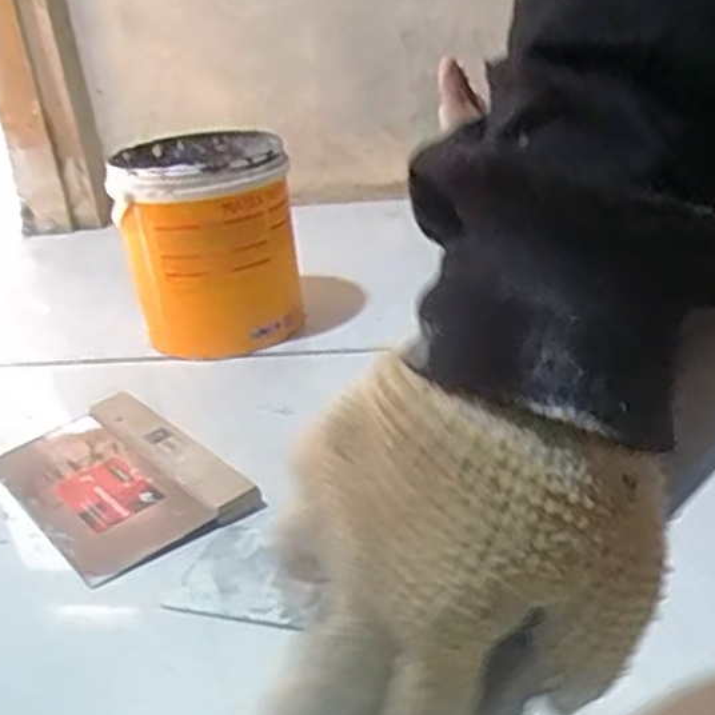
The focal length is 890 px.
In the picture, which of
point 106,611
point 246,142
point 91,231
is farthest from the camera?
point 91,231

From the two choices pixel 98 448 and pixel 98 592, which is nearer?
pixel 98 592

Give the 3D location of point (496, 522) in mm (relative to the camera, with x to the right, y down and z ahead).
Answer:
(35, 41, 219)

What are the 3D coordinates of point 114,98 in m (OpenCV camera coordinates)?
(-0.304, -0.323, 1.145)

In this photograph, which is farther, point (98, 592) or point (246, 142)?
point (246, 142)

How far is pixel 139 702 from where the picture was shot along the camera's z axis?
0.416 m

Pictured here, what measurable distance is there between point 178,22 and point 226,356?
58.4 cm

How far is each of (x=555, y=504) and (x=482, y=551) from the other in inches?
0.86

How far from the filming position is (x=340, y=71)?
3.638 ft

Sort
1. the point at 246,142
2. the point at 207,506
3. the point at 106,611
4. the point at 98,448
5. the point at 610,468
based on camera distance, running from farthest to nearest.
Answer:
the point at 246,142 → the point at 98,448 → the point at 207,506 → the point at 106,611 → the point at 610,468

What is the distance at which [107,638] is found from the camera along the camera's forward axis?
0.463 metres

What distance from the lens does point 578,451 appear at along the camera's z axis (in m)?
0.214

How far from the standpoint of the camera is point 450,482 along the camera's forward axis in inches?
8.80

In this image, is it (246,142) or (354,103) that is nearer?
(246,142)

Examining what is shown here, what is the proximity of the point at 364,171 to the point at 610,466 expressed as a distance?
38.91 inches

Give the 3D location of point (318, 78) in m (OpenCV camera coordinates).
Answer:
(-0.048, -0.342, 1.119)

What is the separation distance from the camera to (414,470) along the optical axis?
0.229 metres

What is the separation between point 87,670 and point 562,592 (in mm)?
302

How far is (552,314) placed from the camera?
21.6 centimetres

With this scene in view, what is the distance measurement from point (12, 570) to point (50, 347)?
63.7 centimetres

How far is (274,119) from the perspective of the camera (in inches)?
44.58

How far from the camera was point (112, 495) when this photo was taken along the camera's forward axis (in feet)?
1.936

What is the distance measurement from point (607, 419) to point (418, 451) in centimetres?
4.9
